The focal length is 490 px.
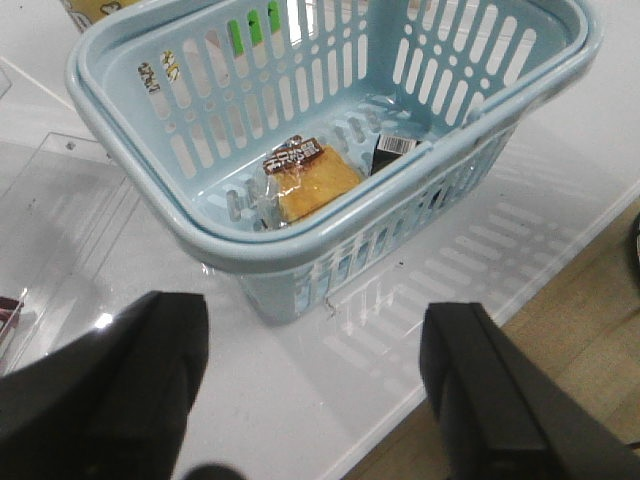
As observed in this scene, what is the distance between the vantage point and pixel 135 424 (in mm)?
74

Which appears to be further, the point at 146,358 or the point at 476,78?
the point at 476,78

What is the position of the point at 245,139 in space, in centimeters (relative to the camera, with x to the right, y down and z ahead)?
(-7.3, -7.6, 47.3)

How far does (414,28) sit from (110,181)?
33.0 cm

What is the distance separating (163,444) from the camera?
0.08m

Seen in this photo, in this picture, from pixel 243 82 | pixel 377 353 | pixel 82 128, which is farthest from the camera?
pixel 82 128

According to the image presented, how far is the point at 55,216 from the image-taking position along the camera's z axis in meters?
0.47

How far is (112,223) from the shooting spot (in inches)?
18.30

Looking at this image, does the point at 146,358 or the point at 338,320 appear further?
the point at 338,320

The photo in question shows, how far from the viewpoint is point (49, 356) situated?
0.08m

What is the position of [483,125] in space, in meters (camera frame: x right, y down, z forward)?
(0.091, -0.052, 0.277)

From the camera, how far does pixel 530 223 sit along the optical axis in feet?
1.50

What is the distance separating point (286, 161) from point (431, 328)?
32.7cm

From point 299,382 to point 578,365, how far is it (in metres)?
0.99

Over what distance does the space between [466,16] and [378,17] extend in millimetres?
83

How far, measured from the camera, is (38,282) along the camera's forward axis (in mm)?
433

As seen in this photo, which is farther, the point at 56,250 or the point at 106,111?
the point at 56,250

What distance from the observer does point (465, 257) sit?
1.443 feet

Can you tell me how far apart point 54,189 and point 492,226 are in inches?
16.70

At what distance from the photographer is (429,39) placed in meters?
0.45

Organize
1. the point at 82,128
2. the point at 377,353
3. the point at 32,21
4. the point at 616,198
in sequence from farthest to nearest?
the point at 32,21 → the point at 82,128 → the point at 616,198 → the point at 377,353

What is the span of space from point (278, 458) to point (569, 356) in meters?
1.01

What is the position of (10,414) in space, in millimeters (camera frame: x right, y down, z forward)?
(-42, 27, 67)
